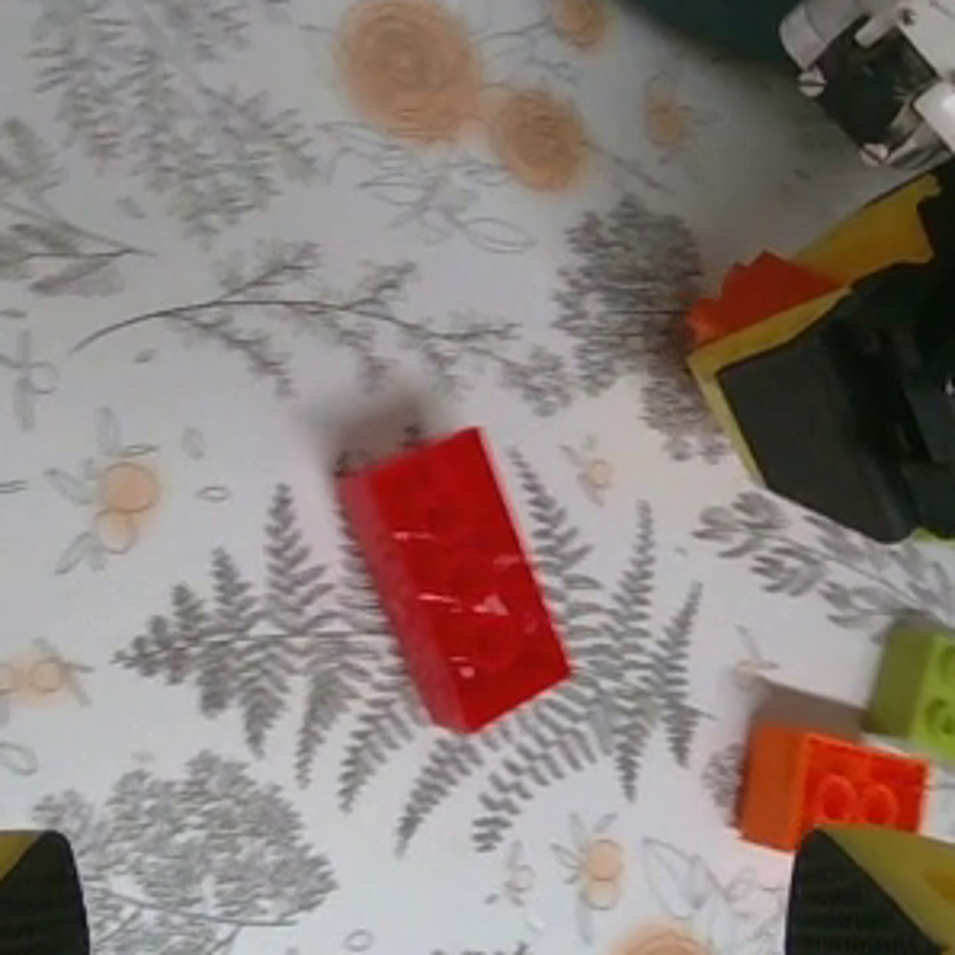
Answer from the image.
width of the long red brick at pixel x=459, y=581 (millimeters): 36
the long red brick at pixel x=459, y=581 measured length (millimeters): 65
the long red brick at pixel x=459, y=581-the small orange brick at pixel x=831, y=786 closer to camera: long red brick
